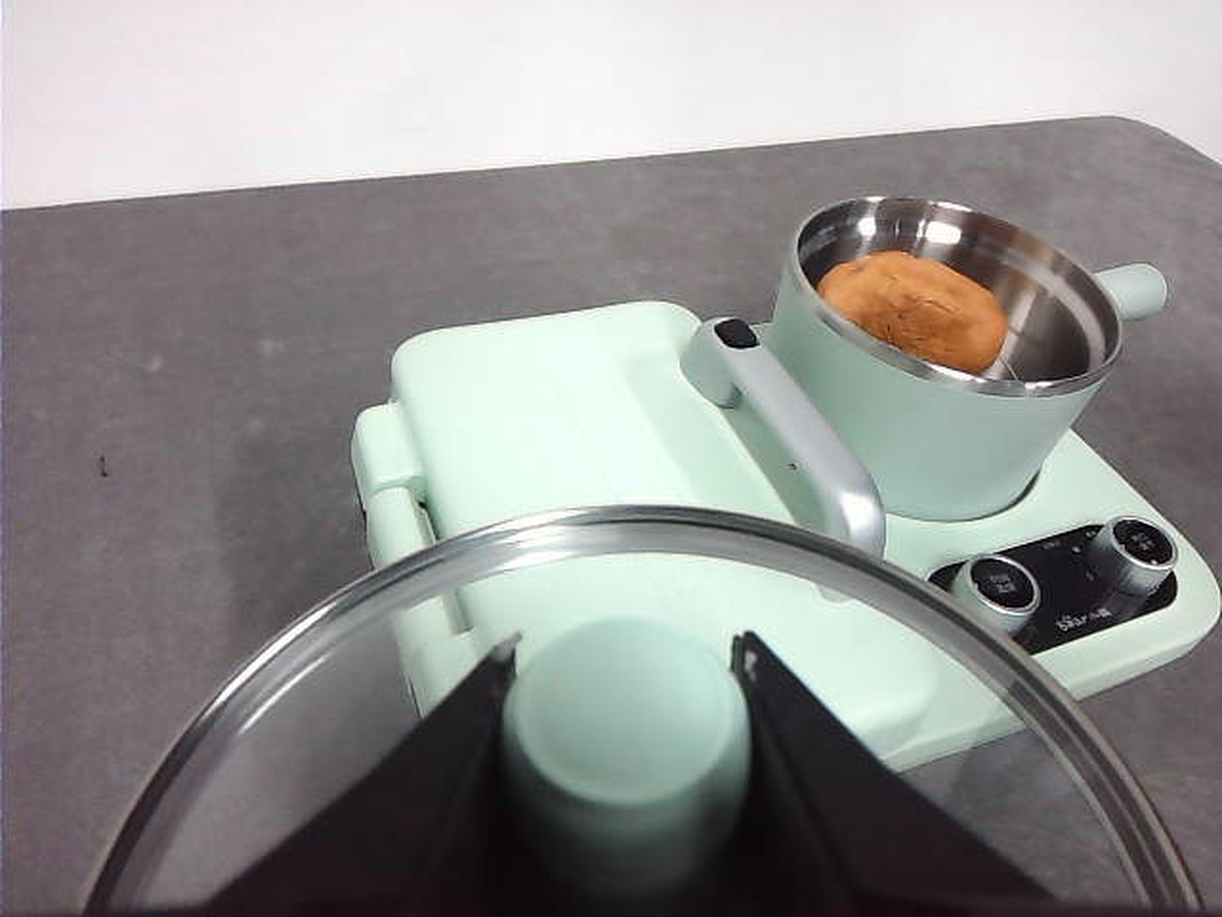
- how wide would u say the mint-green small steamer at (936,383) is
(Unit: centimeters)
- I'd put it at 14.4cm.
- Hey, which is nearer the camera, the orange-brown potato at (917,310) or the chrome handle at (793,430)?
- The chrome handle is closer to the camera.
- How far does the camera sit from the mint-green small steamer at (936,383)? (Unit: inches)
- It's roughly 14.2in from the lens.
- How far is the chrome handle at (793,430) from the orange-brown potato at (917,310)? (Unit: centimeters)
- Estimated: 10.6cm.
